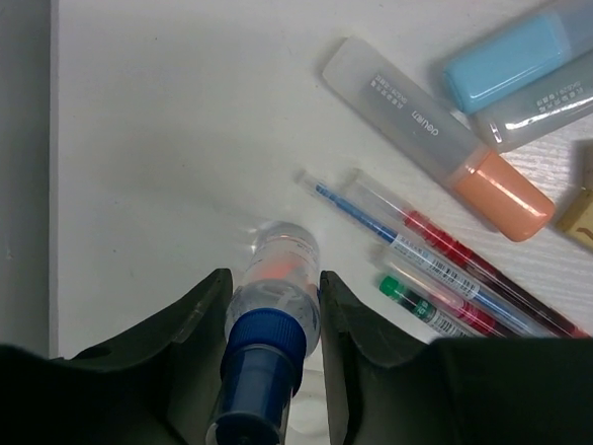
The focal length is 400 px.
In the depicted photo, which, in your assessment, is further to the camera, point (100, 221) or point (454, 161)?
point (100, 221)

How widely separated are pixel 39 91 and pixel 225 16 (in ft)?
0.558

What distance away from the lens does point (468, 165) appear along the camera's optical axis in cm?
17.1

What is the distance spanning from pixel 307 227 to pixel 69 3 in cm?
16.0

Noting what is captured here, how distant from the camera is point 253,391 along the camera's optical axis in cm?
8.8

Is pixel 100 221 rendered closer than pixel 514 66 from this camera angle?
No

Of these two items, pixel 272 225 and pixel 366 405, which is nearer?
pixel 366 405

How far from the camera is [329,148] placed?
0.190 meters

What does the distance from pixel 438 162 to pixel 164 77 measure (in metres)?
0.136

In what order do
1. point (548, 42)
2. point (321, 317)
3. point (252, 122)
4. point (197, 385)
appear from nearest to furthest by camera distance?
point (197, 385) < point (321, 317) < point (548, 42) < point (252, 122)

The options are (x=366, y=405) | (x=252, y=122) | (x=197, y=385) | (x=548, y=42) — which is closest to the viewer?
(x=366, y=405)

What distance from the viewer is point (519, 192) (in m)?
0.170

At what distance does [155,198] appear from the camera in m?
0.207

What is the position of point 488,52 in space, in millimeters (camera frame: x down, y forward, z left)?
(-68, 160, -77)

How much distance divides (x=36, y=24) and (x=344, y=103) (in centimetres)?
20.7

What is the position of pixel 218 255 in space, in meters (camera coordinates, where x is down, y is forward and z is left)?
(0.018, 0.209, 0.042)

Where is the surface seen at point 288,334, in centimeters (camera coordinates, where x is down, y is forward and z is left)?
(3.0, 10.7, 0.2)

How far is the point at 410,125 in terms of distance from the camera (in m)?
0.176

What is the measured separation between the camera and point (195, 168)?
20.1 centimetres

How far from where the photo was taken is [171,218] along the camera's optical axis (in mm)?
208

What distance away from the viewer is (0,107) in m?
0.250

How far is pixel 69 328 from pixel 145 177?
10.9 cm

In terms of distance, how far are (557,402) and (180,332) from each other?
7.2 cm
